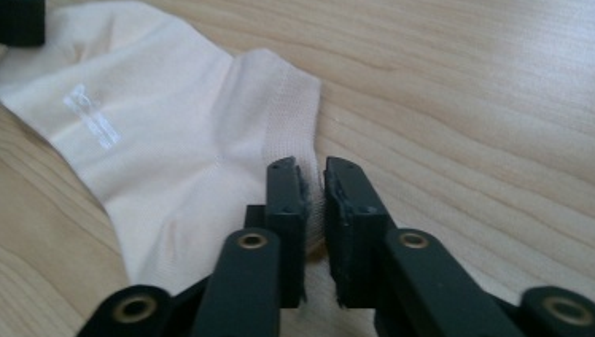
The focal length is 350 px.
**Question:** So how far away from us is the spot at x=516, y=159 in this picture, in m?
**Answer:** It's roughly 0.118 m from the lens.

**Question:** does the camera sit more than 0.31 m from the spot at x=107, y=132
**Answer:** No.

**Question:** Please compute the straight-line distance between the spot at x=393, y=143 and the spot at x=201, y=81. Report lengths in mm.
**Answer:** That's roughly 83 mm.

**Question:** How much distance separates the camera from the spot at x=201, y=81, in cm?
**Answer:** About 14.5 cm.

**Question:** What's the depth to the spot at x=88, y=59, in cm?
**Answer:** It's 16.2 cm away.

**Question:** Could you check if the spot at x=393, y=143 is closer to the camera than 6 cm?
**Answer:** No.

